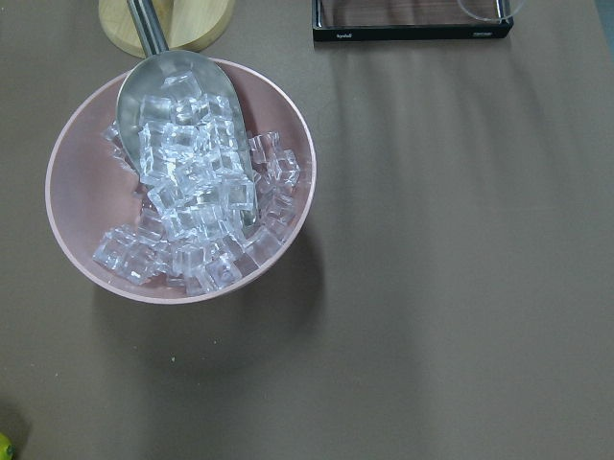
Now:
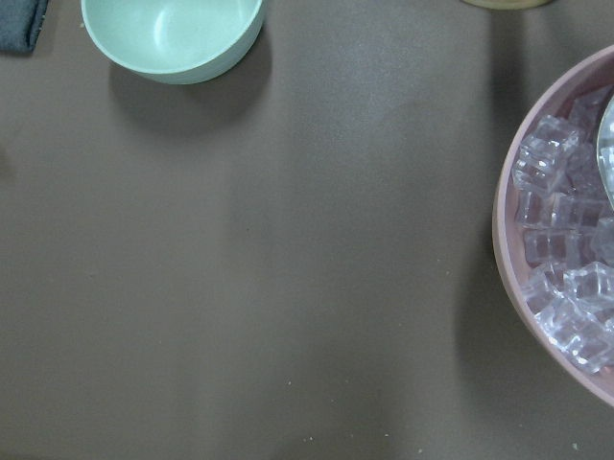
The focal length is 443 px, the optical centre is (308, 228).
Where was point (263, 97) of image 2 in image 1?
out of view
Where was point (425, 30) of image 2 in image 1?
[102, 73]
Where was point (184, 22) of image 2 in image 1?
out of view
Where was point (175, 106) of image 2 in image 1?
out of view
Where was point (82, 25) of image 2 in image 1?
out of view
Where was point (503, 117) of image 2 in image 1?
hidden
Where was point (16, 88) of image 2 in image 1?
out of view
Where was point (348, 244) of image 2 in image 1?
[23, 223]
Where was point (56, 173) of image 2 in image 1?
out of view
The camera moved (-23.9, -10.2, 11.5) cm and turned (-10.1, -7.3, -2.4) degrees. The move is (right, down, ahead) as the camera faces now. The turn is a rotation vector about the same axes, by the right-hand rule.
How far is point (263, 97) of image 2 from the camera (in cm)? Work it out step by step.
Same point in image 1: out of view, so can't triangulate
Estimated depth ≈ 34.6 cm
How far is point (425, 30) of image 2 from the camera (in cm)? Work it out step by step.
Same point in image 1: (102, 73)
Lens distortion: small
Without the rotation = (102, 73) rotated by (10.1, 7.3, 2.4) degrees = (162, -19)
Disparity in x = 162 - 425 = -263 px
Pixels from centre = 162 - 308 = -146 px
Depth = (focal length * move right - pixels from centre * move ahead) / disparity = (443 * (-23.9) - (-146) * 11.5) / (-263) = (-10587.7 - (-1679)) / (-263) = -8908.7 / (-263) = 33.9 cm
